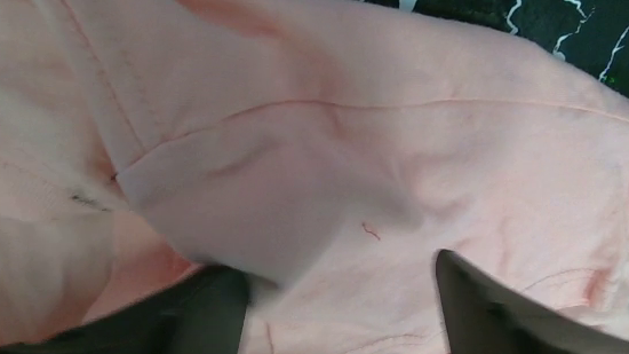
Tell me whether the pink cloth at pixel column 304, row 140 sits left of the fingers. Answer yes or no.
yes
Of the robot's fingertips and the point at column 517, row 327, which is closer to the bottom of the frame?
the point at column 517, row 327
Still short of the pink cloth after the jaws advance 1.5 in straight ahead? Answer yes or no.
no
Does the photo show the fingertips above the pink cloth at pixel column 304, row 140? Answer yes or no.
no
